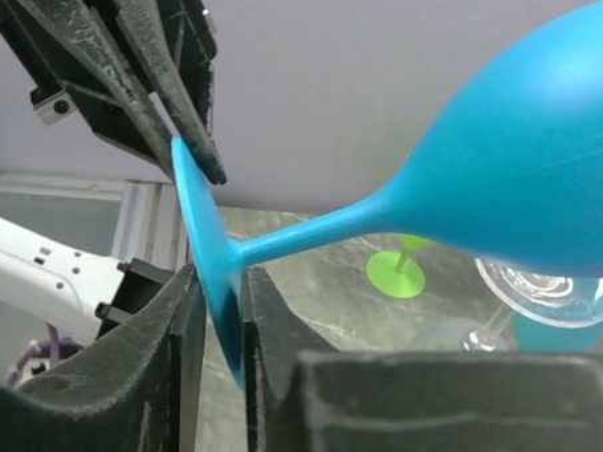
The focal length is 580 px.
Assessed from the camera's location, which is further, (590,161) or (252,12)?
(252,12)

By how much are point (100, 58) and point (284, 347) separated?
0.118 meters

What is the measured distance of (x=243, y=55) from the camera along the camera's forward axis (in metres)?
0.632

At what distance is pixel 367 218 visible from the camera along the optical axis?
0.544 ft

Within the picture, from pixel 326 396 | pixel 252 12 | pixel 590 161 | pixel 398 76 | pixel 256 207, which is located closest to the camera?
pixel 326 396

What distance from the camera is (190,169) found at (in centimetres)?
15.4

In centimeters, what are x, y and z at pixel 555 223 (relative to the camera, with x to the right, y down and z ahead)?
(6.2, -0.1, 14.8)

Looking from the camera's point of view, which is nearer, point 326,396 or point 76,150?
point 326,396

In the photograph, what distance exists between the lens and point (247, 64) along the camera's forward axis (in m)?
0.642

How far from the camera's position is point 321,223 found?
166mm

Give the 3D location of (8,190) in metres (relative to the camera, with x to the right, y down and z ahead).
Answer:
(-0.380, -0.046, 0.709)

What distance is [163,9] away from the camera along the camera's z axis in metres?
0.204

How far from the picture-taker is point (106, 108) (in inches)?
8.20

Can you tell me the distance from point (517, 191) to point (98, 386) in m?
0.113

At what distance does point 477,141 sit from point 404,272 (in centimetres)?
59.7

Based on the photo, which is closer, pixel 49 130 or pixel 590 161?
pixel 590 161

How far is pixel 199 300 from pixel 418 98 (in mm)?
617

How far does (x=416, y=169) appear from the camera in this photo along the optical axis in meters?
0.163

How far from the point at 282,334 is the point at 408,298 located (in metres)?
0.637

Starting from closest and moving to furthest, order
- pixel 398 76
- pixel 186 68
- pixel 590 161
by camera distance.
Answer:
pixel 590 161 < pixel 186 68 < pixel 398 76

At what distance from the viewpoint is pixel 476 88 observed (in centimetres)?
16.0

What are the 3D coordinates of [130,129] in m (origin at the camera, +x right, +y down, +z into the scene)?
(-0.063, -0.036, 0.206)

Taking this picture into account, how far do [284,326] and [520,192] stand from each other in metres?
0.079
